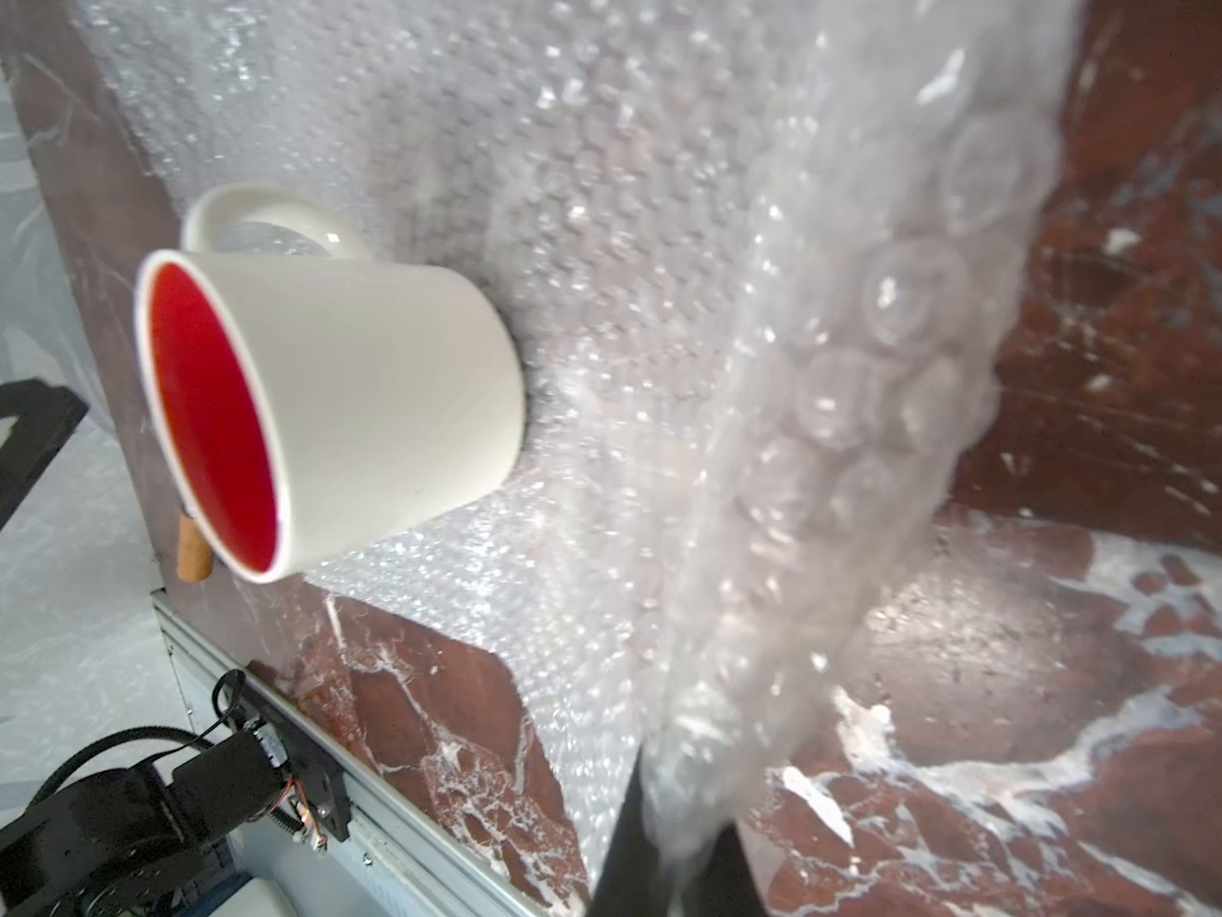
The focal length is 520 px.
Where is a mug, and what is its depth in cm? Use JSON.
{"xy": [333, 380], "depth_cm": 13.0}
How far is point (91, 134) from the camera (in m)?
0.358
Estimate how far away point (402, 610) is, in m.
0.279
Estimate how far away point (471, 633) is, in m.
0.250
